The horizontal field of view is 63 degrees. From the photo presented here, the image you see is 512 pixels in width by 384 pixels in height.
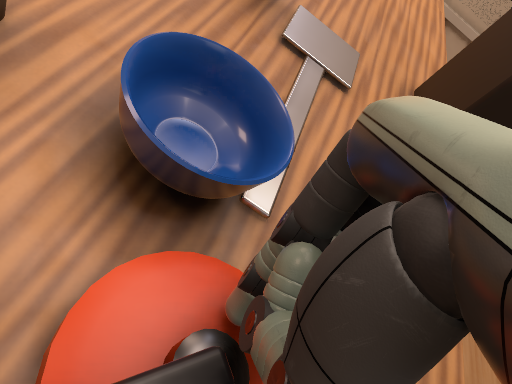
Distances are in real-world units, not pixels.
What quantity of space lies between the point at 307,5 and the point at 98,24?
0.283 meters

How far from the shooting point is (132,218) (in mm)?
231

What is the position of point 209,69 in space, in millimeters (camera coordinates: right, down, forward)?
(-31, -82, 279)

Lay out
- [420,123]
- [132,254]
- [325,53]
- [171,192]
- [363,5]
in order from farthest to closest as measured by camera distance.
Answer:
[363,5]
[325,53]
[171,192]
[132,254]
[420,123]

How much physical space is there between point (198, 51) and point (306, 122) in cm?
13.3

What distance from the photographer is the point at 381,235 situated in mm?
91

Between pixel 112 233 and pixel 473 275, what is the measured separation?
0.187m

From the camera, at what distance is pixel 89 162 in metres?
0.235

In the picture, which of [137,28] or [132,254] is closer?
[132,254]

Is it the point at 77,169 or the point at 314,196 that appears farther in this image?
the point at 77,169

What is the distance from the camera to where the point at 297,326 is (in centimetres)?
10.5

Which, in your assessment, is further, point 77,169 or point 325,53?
point 325,53

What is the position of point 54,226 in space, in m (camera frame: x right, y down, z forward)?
(-0.100, 0.017, 0.207)

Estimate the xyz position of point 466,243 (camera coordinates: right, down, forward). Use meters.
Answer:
(0.039, 0.009, 0.076)

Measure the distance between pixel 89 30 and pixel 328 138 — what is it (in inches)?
8.27

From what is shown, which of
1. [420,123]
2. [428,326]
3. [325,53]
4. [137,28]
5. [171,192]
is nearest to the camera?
[428,326]

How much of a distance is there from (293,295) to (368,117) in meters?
0.068

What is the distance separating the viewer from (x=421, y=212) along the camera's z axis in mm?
90

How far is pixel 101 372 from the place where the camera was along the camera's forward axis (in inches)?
6.37

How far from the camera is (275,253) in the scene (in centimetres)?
17.3

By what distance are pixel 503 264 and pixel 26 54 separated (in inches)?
10.66

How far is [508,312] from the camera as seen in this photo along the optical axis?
6.6 cm

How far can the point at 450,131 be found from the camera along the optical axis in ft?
0.325
